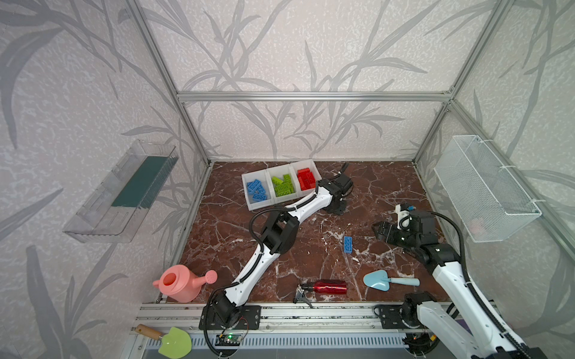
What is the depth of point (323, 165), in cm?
120.9
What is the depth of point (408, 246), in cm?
66.4
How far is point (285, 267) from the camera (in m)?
0.861
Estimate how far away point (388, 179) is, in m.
1.155
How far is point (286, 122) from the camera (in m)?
1.094
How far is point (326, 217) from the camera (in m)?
1.004
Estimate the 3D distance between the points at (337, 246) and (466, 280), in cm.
47.6
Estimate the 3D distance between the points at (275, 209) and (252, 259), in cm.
16.8
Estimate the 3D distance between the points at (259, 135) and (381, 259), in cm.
81.8
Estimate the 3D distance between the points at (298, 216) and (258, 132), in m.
0.642
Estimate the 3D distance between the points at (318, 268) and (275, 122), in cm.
69.9
